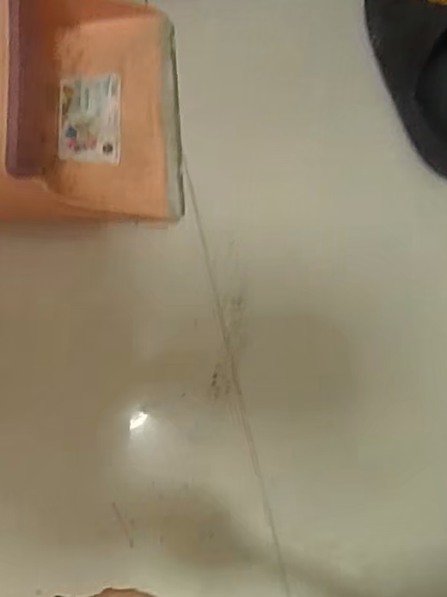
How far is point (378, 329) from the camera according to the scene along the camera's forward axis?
2.164 feet

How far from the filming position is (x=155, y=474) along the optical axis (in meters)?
0.619

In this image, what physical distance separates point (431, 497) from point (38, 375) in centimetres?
43.8

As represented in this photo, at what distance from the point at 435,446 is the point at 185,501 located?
0.272 m

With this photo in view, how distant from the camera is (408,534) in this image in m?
0.614

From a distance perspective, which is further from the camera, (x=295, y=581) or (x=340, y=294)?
(x=340, y=294)

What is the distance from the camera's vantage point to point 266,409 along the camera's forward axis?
649 mm

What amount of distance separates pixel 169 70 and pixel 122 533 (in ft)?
1.683

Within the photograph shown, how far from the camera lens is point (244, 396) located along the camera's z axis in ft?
2.131

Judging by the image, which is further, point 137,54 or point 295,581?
point 137,54

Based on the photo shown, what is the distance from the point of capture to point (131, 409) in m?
0.634

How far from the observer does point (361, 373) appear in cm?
65.6

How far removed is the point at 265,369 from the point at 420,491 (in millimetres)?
204

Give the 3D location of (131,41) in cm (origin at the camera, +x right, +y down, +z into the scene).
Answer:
(-11.0, -30.3, 65.8)

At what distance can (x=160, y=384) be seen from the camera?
637mm

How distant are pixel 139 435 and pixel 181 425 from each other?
46mm

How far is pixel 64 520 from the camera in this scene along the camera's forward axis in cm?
61.4

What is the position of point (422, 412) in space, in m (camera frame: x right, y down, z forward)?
(0.218, 0.123, 0.644)

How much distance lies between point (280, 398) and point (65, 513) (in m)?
0.251

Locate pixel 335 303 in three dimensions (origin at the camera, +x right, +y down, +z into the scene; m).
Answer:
(0.128, 0.005, 0.663)
